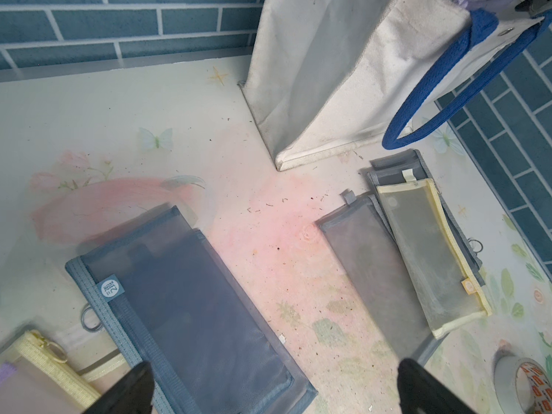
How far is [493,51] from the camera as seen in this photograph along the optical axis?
319mm

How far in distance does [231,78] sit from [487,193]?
560 mm

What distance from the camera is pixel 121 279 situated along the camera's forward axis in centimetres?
25.3

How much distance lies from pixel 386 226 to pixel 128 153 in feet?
1.26

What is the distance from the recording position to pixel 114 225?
0.28m

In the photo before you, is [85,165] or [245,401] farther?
[85,165]

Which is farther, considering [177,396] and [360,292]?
[360,292]

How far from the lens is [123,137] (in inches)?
12.77

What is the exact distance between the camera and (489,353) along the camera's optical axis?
1.254 feet

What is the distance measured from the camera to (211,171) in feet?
1.13

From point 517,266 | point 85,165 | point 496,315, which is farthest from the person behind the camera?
point 517,266

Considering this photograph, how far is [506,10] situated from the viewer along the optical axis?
0.21 meters

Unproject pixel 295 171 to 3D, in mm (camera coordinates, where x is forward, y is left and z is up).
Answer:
(386, -30, 50)

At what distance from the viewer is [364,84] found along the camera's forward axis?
0.27m

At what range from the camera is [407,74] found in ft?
0.87

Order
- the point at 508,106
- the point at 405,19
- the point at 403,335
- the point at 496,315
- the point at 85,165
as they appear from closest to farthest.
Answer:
the point at 405,19 → the point at 85,165 → the point at 403,335 → the point at 496,315 → the point at 508,106

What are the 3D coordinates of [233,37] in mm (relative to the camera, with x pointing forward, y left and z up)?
(441, 74, 269)

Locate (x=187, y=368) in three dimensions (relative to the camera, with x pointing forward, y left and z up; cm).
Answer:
(24.5, 9.0, -15.5)

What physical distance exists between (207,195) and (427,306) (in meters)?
0.34

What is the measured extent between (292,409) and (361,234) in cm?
23.4

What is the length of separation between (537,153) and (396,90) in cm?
47.3

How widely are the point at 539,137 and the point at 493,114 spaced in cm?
9.4
